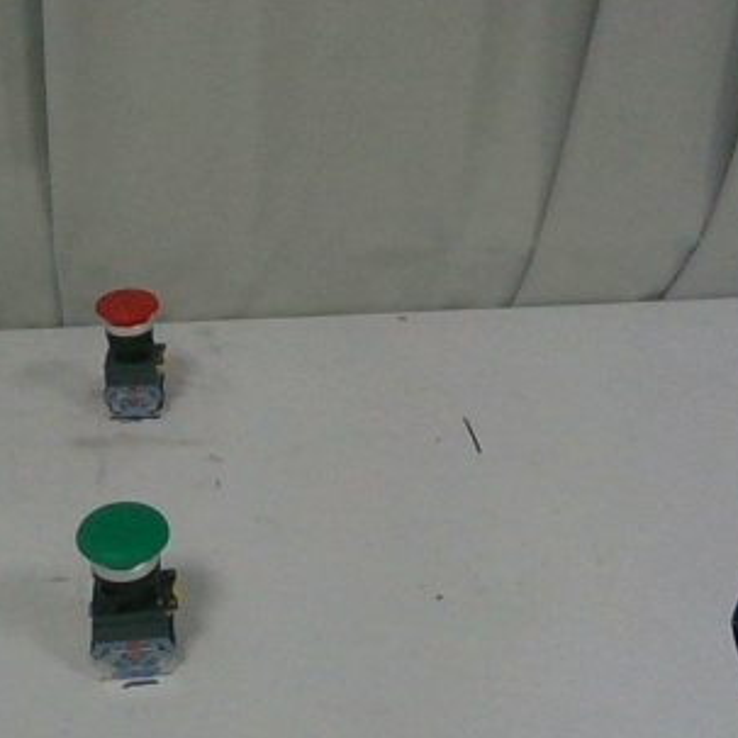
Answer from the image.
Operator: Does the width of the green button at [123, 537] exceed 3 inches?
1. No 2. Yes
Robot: 1
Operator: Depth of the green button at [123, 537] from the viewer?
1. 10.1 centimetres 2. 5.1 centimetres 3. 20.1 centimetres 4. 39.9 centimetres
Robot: 4
